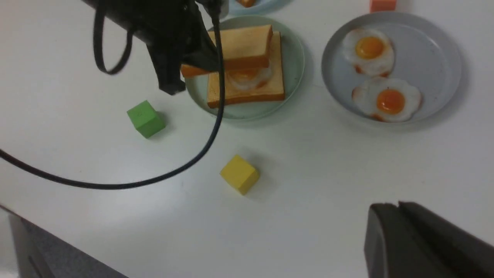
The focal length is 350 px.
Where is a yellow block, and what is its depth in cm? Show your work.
Pixel: (239, 173)
Endpoints: (227, 163), (252, 185)
Span in pixels = sqrt((252 - 227)**2 + (185 - 163)**2) = 33 px
Real span ~ 4.5 cm
Depth = focal length * real span / span in pixels = 350 * 4.5 / 33 = 47.7 cm
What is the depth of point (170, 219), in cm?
47.8
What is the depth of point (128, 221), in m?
0.487
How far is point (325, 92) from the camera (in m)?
0.519
